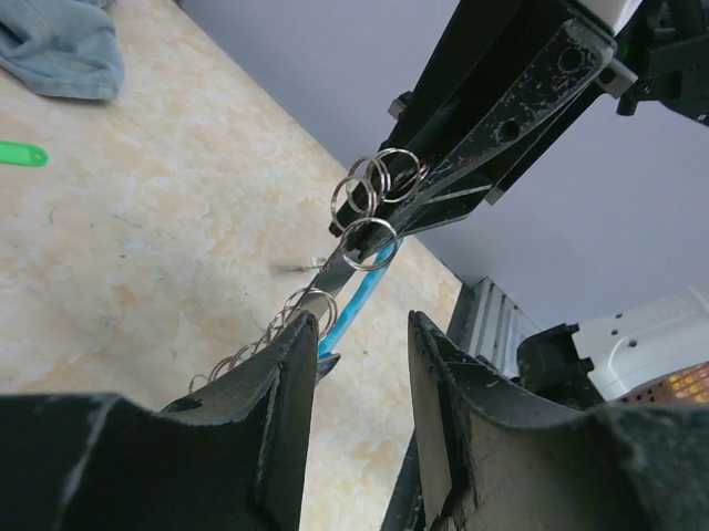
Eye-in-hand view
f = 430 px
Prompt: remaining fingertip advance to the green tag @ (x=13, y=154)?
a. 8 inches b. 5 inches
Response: a

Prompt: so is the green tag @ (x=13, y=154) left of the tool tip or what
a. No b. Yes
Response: b

